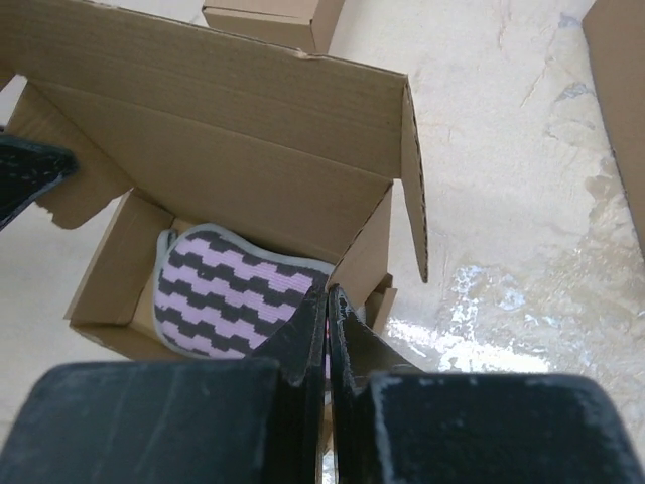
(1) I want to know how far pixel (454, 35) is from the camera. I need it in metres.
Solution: 0.335 metres
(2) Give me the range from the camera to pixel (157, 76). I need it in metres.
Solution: 0.144 metres
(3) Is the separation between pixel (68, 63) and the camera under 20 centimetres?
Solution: yes
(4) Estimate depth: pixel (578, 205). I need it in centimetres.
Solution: 27.8 centimetres
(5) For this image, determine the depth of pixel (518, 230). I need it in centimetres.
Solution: 27.7 centimetres
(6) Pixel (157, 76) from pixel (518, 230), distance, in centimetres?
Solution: 24.2 centimetres
